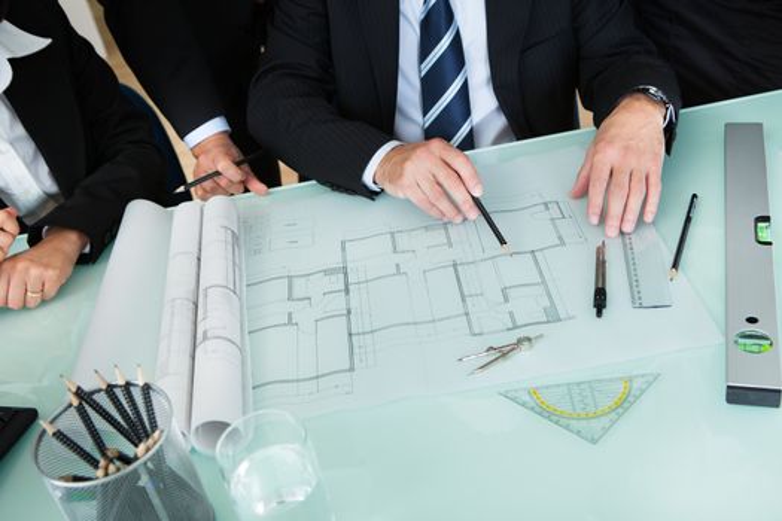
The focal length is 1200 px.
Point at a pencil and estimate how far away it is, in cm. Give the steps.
Location: (218, 173)
Edges: (175, 192), (262, 151)
Span in pixels = √((262 - 175)² + (192 - 151)²) = 96 px
True span ≈ 15.2 cm
Depth = focal length × true span / span in pixels = 1200 × 15.2 / 96 = 190.0 cm
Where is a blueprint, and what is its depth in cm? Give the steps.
Location: (438, 291)
Edges: (246, 299), (688, 286)
Span in pixels = √((688 - 246)² + (299 - 286)²) = 442 px
True span ≈ 56.2 cm
Depth = focal length × true span / span in pixels = 1200 × 56.2 / 442 = 152.6 cm
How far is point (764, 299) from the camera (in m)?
1.427
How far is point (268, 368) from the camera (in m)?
1.472
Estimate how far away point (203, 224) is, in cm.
167.4
